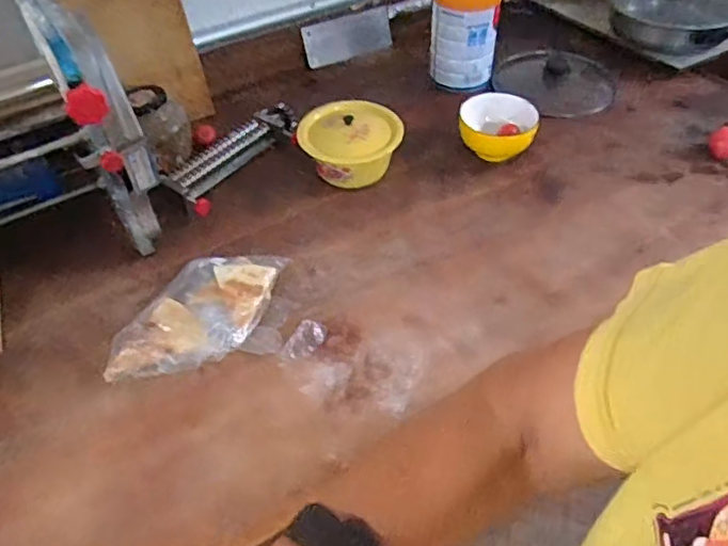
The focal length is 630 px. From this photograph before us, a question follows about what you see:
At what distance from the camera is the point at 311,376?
822 mm

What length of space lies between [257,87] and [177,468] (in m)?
0.780

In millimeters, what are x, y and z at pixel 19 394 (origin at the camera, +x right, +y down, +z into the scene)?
(-448, 158, 817)

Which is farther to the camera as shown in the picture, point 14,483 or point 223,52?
point 223,52

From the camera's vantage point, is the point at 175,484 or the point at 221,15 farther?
the point at 221,15

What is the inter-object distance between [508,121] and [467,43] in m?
0.184

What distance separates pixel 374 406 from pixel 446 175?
1.539ft

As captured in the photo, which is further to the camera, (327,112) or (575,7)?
(575,7)

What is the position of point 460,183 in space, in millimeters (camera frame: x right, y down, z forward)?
(166, -153, 1082)

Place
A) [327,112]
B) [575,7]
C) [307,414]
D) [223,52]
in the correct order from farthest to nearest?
[575,7]
[223,52]
[327,112]
[307,414]

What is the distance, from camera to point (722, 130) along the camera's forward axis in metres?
1.099

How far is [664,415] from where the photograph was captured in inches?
10.13

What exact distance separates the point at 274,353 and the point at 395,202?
0.367 meters

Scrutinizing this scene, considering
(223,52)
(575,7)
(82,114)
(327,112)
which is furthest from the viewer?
(575,7)

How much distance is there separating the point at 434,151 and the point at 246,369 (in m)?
0.534

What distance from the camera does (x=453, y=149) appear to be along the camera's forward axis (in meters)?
1.121

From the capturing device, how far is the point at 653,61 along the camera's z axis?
4.141 feet

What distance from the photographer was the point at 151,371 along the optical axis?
81.4cm

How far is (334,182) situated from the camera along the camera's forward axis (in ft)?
3.460

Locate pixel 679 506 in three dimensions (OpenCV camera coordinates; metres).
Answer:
(0.126, 0.093, 0.252)

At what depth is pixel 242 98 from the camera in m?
1.249

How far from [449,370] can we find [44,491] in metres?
0.512

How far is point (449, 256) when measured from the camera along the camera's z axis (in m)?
0.971
